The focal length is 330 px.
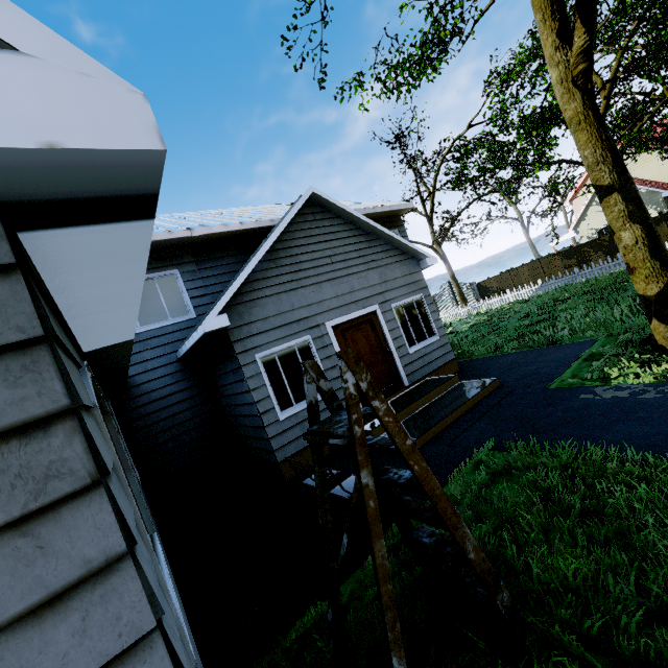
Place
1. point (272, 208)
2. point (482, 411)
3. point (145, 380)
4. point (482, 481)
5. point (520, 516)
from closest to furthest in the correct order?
point (520, 516) → point (482, 481) → point (482, 411) → point (145, 380) → point (272, 208)

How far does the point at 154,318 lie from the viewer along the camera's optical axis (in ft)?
28.2

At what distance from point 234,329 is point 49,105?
569 cm

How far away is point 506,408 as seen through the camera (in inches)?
236

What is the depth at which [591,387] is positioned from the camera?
219 inches

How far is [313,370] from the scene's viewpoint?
2.54 meters

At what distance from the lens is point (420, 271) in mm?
9797

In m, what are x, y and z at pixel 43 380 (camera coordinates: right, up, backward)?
(-0.92, -0.15, -1.06)

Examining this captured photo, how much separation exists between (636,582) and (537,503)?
91 centimetres

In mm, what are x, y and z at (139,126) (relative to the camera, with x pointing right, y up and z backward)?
(-640, 681, -1099)

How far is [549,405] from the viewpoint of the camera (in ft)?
18.0

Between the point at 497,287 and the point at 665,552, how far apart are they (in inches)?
1415

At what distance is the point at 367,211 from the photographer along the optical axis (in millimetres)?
12594

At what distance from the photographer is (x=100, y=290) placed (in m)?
2.11

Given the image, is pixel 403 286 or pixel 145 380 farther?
pixel 403 286

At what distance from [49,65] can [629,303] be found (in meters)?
12.9

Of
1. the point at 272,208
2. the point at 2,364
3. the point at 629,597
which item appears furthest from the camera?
the point at 272,208

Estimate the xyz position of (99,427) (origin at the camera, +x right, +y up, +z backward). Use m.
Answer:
(-1.07, -0.43, -1.52)

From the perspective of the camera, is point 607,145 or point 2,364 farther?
point 607,145

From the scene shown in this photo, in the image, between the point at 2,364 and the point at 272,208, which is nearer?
the point at 2,364

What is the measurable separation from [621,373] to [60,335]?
7.32 metres

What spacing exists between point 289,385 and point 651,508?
5.49 meters

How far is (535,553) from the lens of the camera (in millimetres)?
2725
